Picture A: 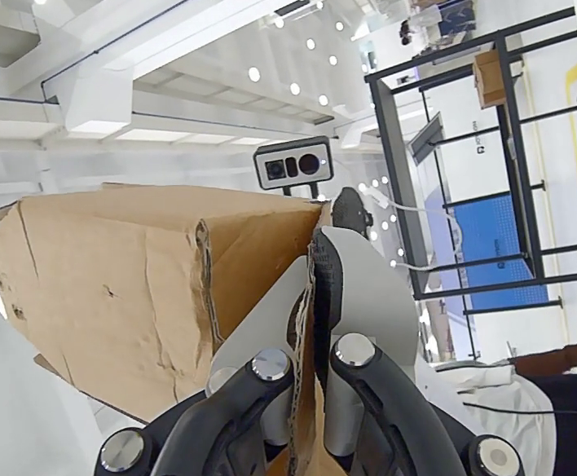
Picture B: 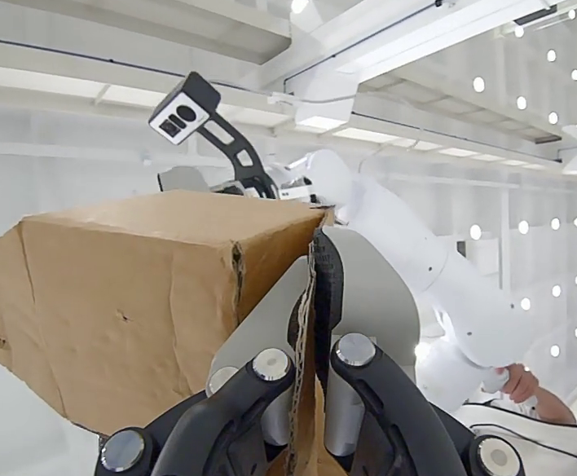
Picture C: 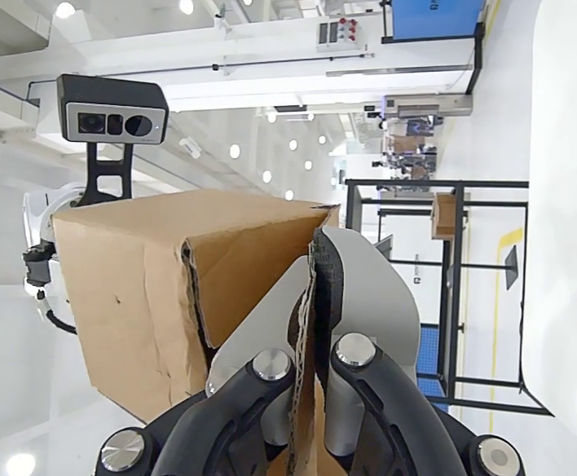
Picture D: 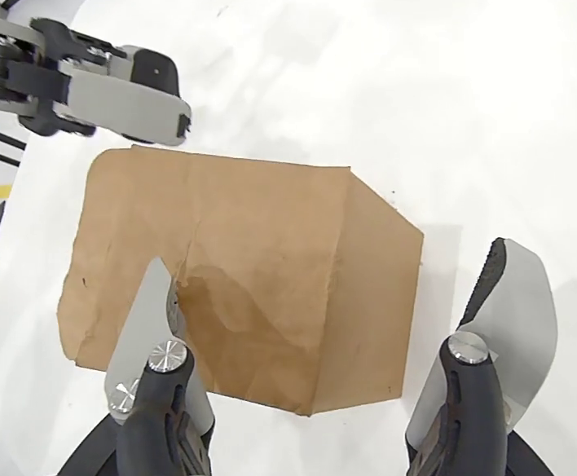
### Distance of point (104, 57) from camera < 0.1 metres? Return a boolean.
false

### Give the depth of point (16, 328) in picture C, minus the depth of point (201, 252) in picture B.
3.25 metres

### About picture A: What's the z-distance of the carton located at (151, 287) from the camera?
0.12 metres

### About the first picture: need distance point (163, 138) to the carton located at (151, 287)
4.28 metres

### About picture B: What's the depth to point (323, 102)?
3.69 metres

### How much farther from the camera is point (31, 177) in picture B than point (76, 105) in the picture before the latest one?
2.34 metres

